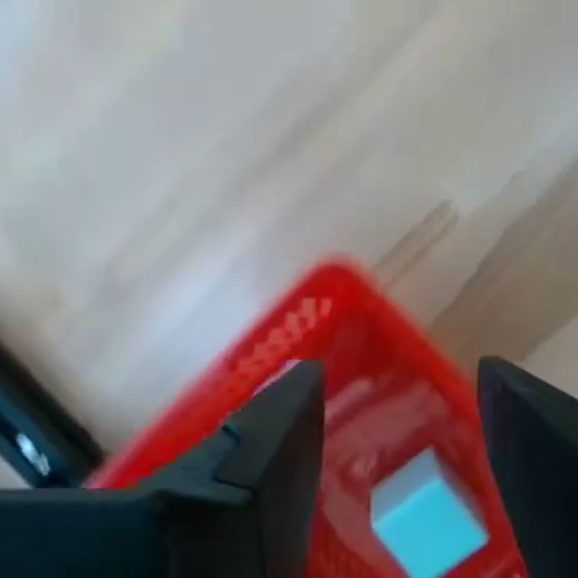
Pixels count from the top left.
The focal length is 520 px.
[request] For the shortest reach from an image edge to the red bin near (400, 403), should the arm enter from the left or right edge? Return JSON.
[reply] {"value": "right"}
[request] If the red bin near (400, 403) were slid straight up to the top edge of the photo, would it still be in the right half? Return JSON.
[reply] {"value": "yes"}
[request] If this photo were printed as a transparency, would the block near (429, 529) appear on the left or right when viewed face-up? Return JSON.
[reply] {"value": "right"}
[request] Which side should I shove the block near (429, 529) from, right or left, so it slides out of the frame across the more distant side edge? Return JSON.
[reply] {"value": "right"}
